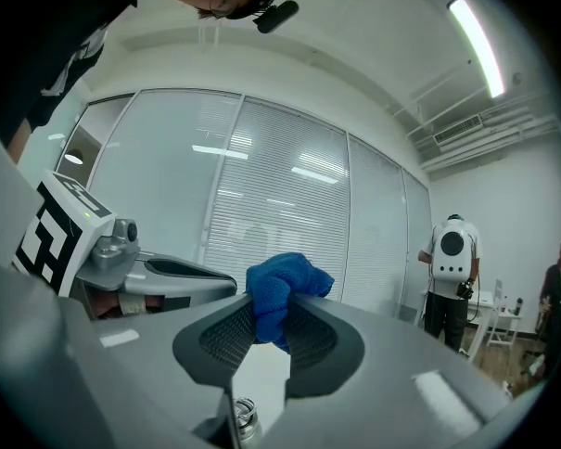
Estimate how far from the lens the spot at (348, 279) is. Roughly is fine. 1.05 metres
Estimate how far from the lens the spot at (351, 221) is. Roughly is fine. 1.12 metres
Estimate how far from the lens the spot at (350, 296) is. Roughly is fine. 1.05 metres
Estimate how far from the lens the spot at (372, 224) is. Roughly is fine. 1.20 metres
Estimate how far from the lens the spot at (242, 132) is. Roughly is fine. 0.94 metres
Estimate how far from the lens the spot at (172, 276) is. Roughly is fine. 0.08 metres
